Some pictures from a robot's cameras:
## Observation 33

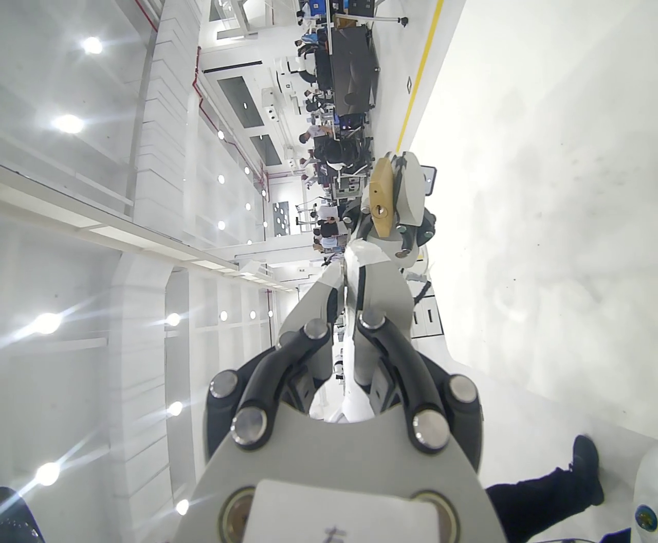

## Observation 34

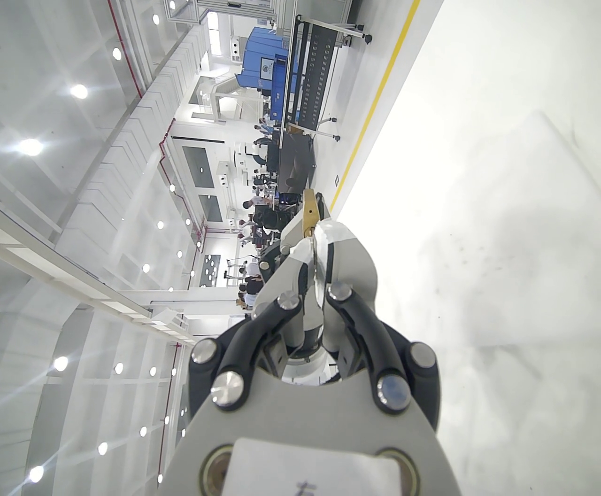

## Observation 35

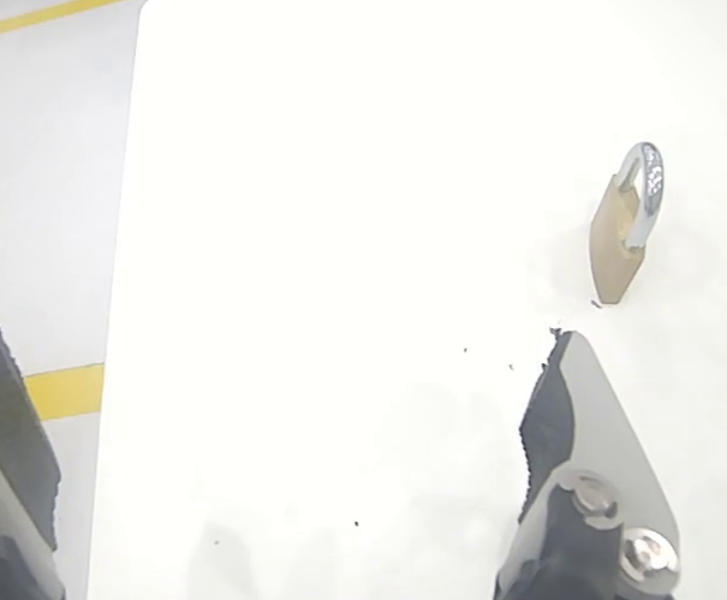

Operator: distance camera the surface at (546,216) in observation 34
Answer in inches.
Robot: about 7.2 inches
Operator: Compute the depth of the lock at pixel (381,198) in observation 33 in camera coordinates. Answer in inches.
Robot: about 6.6 inches
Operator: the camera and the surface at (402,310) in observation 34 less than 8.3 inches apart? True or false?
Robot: false
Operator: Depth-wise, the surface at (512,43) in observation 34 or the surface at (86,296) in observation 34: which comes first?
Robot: the surface at (512,43) in observation 34
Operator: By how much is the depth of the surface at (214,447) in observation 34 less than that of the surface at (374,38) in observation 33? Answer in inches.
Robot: 134.1 inches
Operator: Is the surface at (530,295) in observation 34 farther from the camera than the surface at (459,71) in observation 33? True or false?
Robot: false
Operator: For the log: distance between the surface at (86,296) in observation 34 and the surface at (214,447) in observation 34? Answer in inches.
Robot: about 211.0 inches
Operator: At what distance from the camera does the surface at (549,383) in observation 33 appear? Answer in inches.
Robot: about 11.9 inches
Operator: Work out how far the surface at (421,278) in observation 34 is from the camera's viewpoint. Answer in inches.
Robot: about 13.4 inches
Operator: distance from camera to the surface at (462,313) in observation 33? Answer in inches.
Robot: about 20.7 inches
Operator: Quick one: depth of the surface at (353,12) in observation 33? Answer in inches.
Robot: about 83.1 inches
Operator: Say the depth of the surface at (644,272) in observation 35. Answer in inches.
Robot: about 10.7 inches
